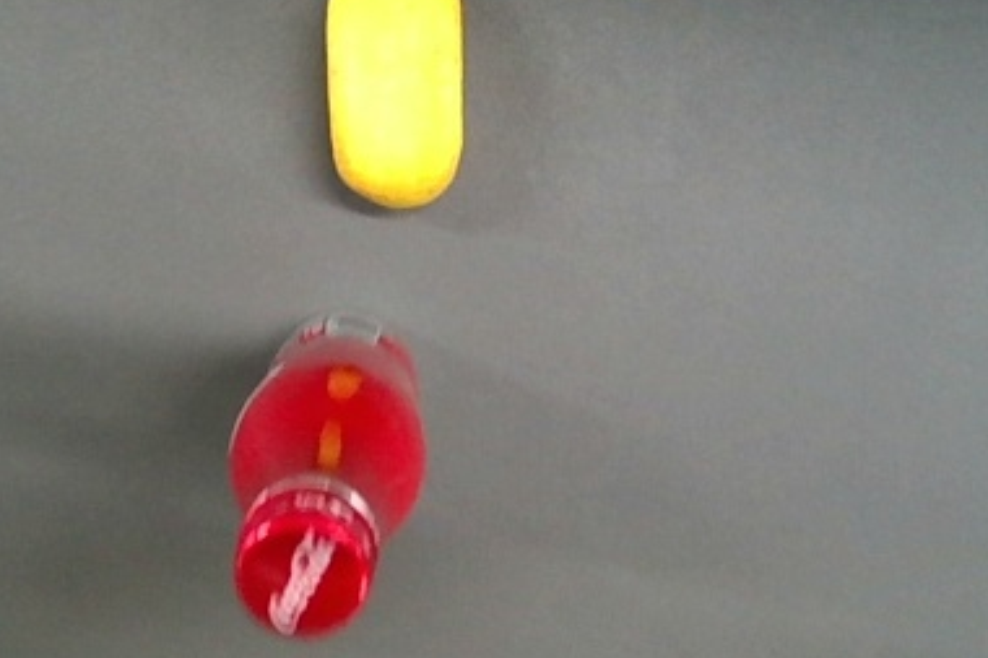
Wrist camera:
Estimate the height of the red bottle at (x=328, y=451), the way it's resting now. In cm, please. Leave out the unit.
17.5
